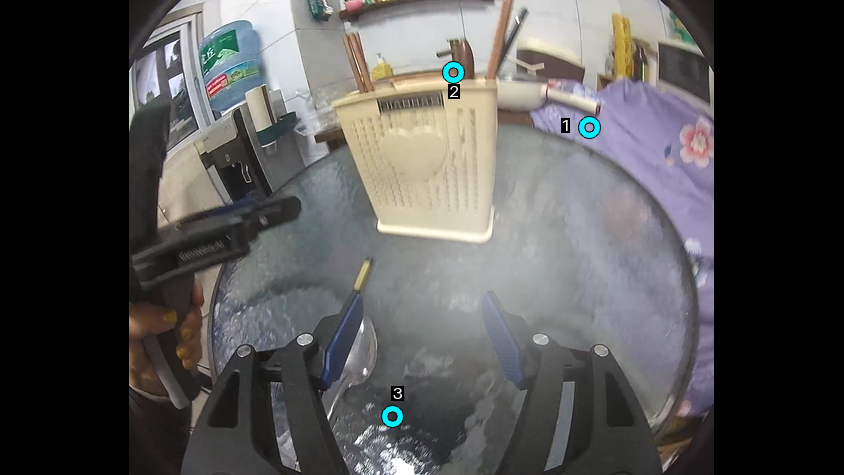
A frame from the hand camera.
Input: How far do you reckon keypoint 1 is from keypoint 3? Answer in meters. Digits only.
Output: 0.759
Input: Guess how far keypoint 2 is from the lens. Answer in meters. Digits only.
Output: 0.602
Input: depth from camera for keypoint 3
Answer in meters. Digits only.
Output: 0.121
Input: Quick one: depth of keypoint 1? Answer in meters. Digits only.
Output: 0.463
